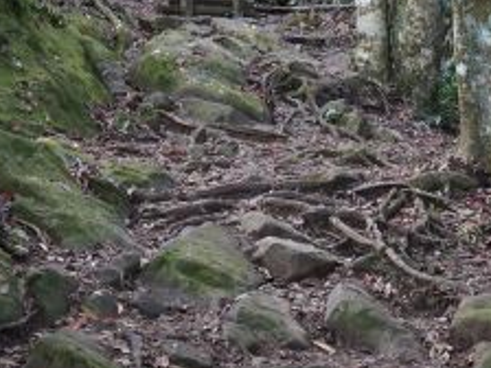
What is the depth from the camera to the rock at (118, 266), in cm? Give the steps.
Opposite edges: (96, 276), (141, 253)
True size across the line of sight ≈ 32.6 cm
Size in pixels = √((141 - 96)² + (276 - 253)²) = 51 px
Focal length ≈ 1150 px
Distance from the camera = focal length × true size / size in pixels = 1150 × 32.6 / 51 = 735.1 cm
